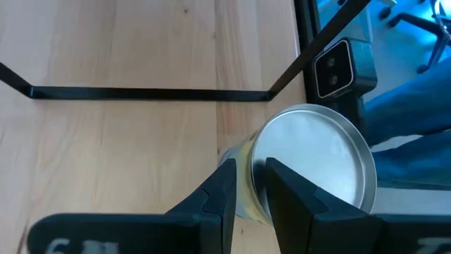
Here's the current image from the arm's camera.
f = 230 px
Is the silver lid at 307,137 still farther away than 8.6 millimetres along the line the tool tip is pointing? Format: JSON
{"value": true}
Is the gripper's aim off the silver lid at 307,137 by no more than 20 millimetres? Format: JSON
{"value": false}
